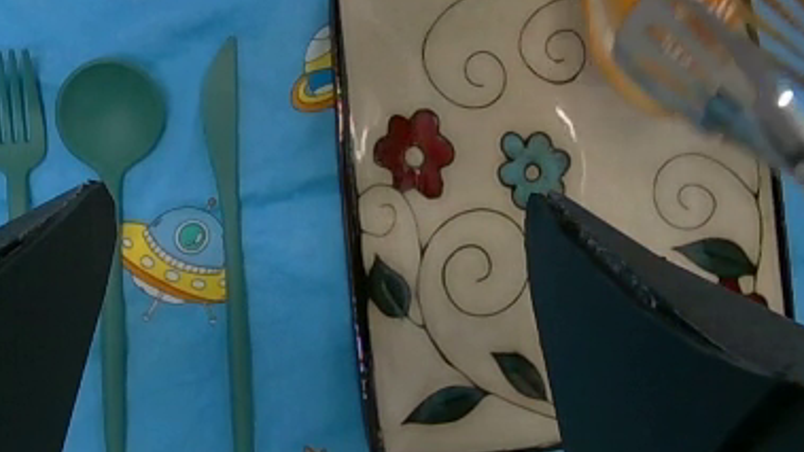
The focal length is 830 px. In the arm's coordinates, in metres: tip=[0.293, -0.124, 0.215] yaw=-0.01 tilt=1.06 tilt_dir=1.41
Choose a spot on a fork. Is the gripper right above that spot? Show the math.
Fork: at (15, 115)
Spot straight below the gripper: (210, 221)
Offset right in the picture ≈ -0.077 m
Offset up in the picture ≈ 0.039 m
Picture right, in the arm's axes = (cos(yaw), sin(yaw)) = (cos(-0.01), sin(-0.01)) = (1.000, -0.010)
Picture up, in the arm's axes = (-sin(yaw), cos(yaw)) = (0.010, 1.000)
Move = offset right · picture right + offset up · picture up = -0.077 · (1.000, -0.010) + 0.039 · (0.010, 1.000) = (-0.077, 0.040) m
Goal = tip + move = (0.293, -0.124) + (-0.077, 0.040) = (0.216, -0.084) m
Length of the move = √((-0.077)² + 0.040²) = 0.087 m
Lined up (within 0.02 m)? 0.087 ≥ 0.02, so no
